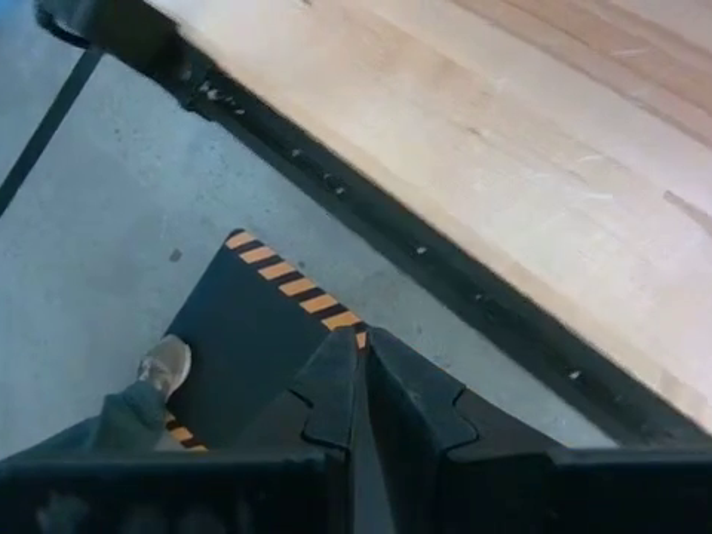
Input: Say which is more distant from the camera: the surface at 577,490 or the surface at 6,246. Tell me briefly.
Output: The surface at 6,246, it's more distant.
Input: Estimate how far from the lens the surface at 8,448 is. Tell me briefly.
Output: 1.3 m.
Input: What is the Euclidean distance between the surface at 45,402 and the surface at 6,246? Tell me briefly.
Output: Roughly 0.5 m.
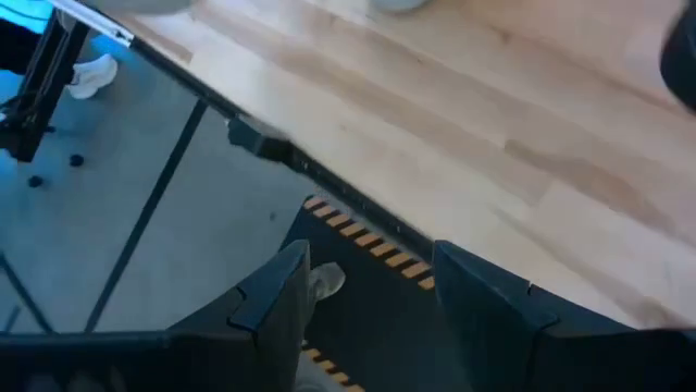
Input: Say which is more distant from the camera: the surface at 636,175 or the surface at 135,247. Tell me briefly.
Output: The surface at 135,247, it's more distant.
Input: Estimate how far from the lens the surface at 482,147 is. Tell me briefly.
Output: 0.3 m.
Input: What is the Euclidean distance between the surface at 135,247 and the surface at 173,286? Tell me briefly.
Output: Roughly 0.3 m.
